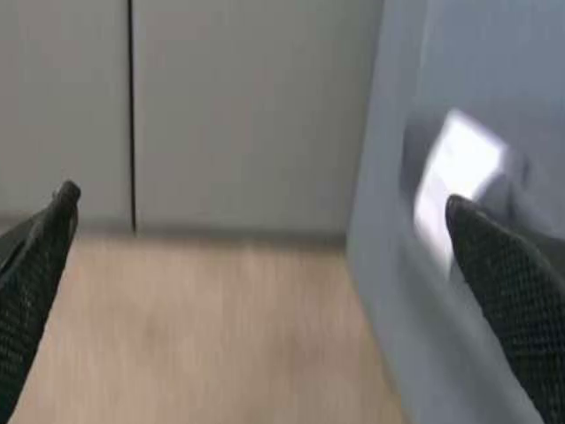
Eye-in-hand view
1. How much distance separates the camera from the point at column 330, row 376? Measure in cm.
62.5cm or so.
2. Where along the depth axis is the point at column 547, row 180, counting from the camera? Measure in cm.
36.6cm or so.
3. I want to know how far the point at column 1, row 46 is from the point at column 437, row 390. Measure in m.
~0.721m
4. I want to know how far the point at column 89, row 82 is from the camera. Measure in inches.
26.8in or so.
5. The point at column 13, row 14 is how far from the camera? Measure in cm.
I'd estimate 62.5cm.
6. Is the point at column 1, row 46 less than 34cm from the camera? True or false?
false
